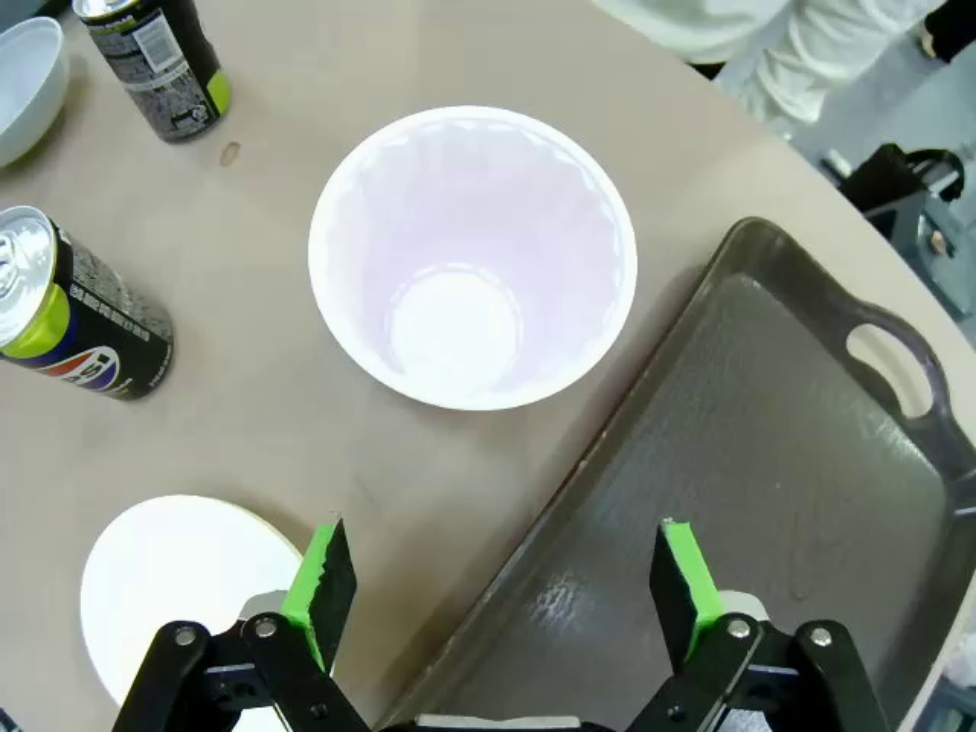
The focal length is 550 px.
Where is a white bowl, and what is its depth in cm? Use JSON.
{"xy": [473, 252], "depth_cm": 23.7}
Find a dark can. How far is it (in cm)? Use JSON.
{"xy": [77, 327], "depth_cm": 15.2}
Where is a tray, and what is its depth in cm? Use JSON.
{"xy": [825, 502], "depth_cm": 26.7}
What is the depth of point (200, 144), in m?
0.256
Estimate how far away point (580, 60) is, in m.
0.293
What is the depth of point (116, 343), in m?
0.181
